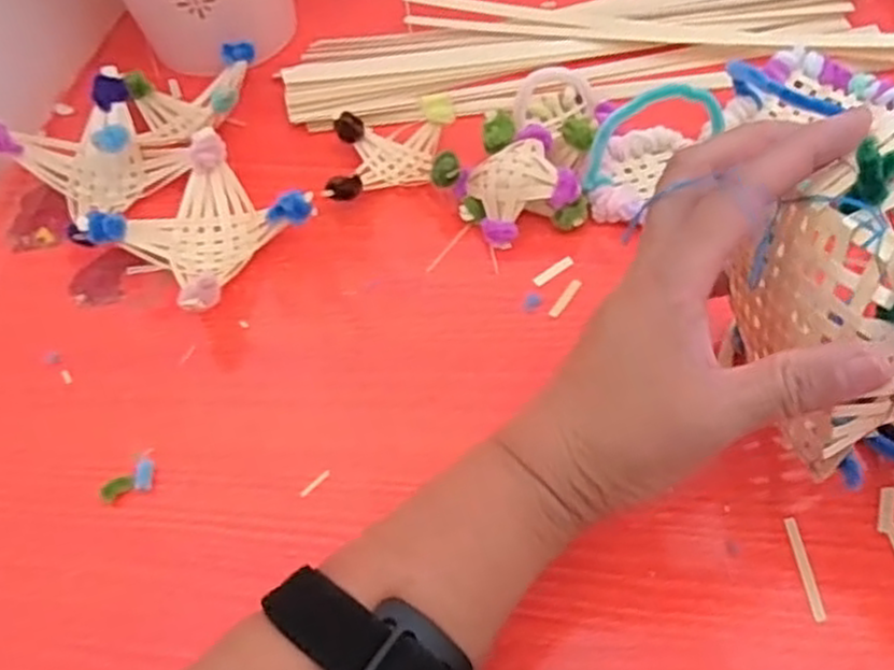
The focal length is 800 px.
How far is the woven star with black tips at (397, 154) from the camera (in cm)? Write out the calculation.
Edges: (335, 134), (454, 113)
True size: about 6.5 cm
Apparent size = sqrt((454 - 335)^2 + (134 - 113)^2) = 121 px
Depth = focal length * true size / apparent size = 800 * 6.5 / 121 = 43.0 cm
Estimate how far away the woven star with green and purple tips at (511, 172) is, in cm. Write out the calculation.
Edges: (430, 177), (580, 177)
True size: about 7.7 cm
Apparent size = 580 - 430 = 150 px
Depth = focal length * true size / apparent size = 800 * 7.7 / 150 = 41.1 cm
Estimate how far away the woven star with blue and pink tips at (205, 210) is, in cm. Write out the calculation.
Edges: (72, 238), (313, 204)
True size: about 12.3 cm
Apparent size = sqrt((313 - 72)^2 + (238 - 204)^2) = 243 px
Depth = focal length * true size / apparent size = 800 * 12.3 / 243 = 40.5 cm
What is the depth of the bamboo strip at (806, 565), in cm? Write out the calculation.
Edges: (788, 517), (821, 623)
True size: about 4.2 cm
Apparent size = sqrt((821 - 788)^2 + (623 - 517)^2) = 111 px
Depth = focal length * true size / apparent size = 800 * 4.2 / 111 = 30.3 cm
